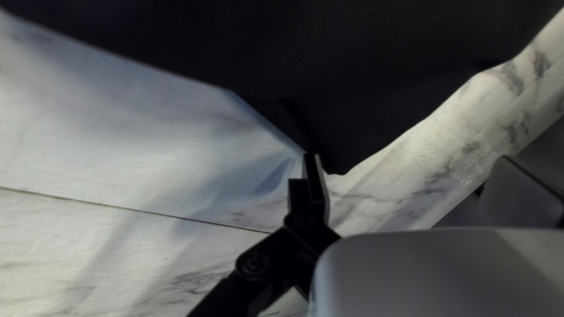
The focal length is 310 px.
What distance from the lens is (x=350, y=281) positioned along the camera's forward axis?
0.217 feet

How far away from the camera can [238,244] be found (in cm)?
18.3

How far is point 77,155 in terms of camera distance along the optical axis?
9.7 cm

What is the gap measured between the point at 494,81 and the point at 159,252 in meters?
0.241

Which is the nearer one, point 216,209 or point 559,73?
point 216,209

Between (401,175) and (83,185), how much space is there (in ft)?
0.701

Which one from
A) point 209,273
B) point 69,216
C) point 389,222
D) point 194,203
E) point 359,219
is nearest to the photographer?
point 69,216

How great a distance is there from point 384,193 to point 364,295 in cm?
19.6

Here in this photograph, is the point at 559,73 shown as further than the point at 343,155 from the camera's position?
Yes

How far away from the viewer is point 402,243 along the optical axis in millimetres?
73

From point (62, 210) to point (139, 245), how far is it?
1.62 inches

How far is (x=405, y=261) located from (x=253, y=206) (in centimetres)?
10.4

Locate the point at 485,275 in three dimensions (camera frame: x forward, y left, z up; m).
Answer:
(0.065, -0.044, -0.024)

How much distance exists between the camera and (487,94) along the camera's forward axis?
0.225 meters

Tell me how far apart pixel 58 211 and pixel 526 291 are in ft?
0.435

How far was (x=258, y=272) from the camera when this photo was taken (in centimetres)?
9.0

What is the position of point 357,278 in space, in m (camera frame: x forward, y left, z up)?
(0.067, -0.018, -0.026)

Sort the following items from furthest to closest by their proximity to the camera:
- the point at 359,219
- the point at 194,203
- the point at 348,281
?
the point at 359,219, the point at 194,203, the point at 348,281

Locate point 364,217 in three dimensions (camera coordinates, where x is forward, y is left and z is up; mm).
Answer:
(258, -74, -48)

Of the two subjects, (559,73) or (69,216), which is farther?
(559,73)

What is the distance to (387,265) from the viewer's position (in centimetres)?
6.8

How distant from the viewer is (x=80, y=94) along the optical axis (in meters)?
0.085

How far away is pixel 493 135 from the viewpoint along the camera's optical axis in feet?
0.956
